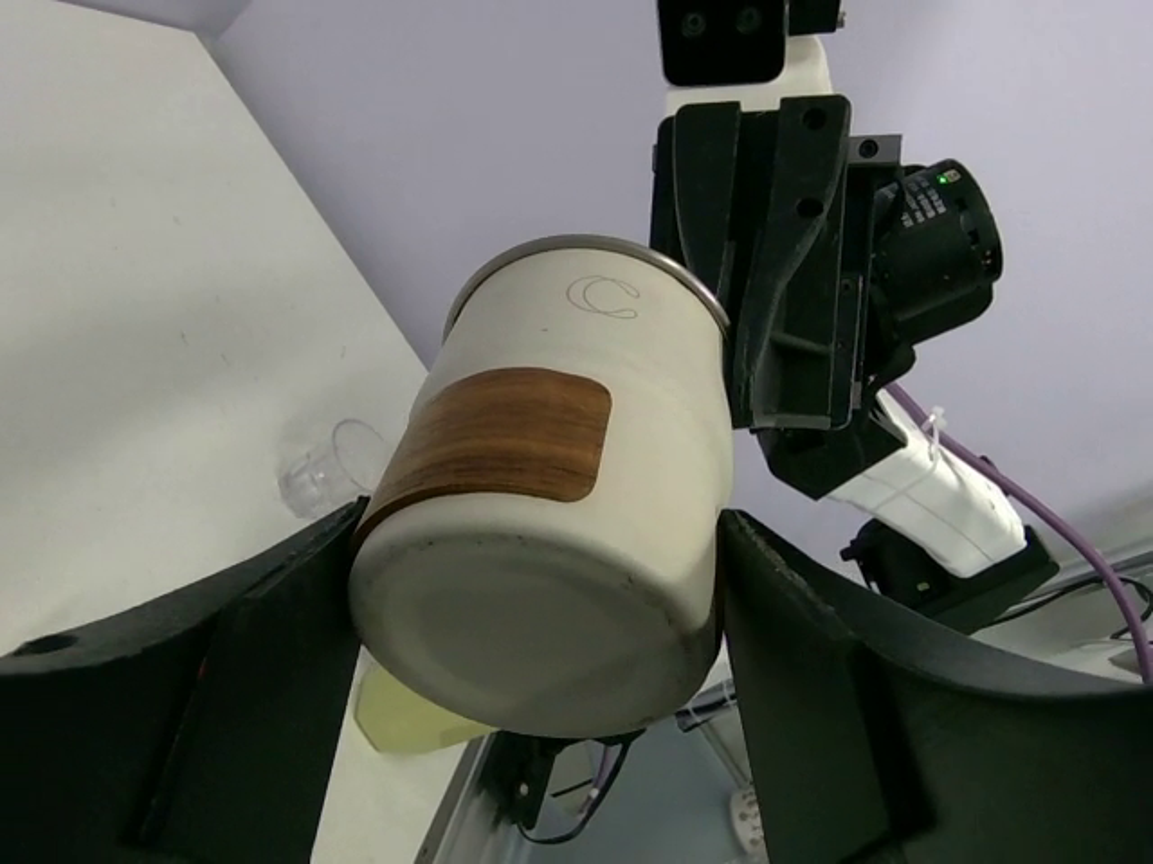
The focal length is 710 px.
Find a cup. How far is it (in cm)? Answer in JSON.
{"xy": [530, 585], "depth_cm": 10.8}
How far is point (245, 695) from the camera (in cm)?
8.9
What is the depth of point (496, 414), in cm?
11.7
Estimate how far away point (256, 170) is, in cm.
71.6
